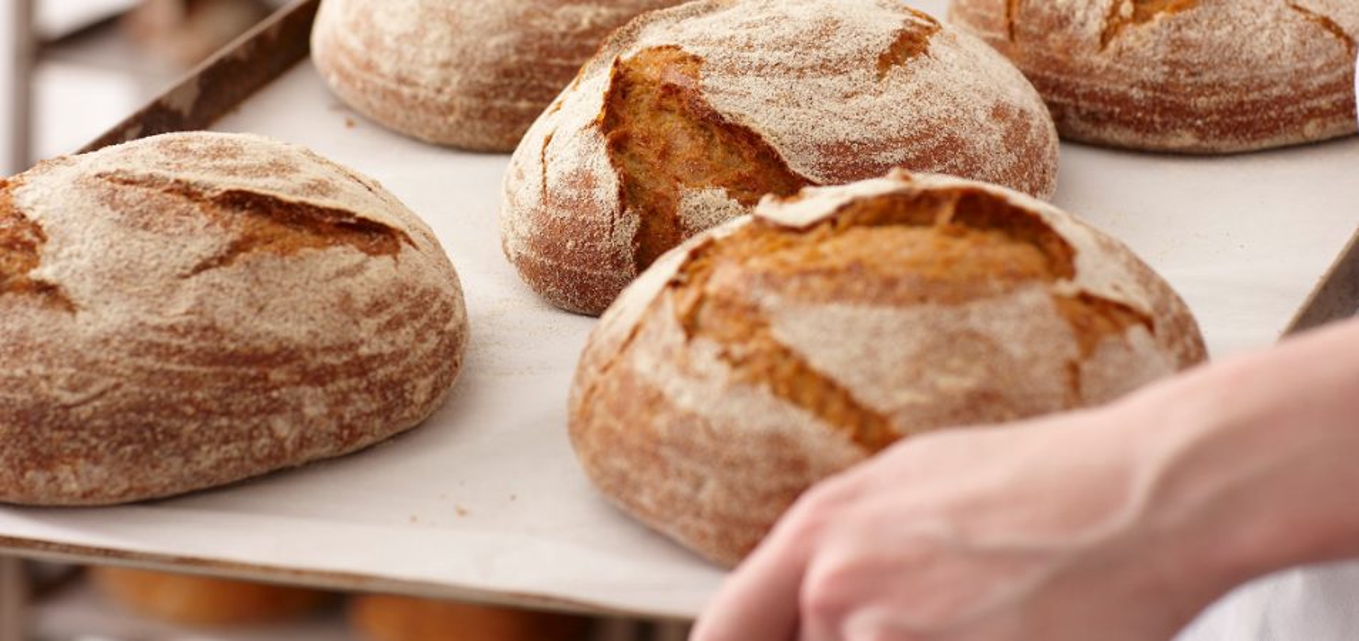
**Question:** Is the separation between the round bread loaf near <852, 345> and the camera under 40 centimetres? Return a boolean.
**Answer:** False

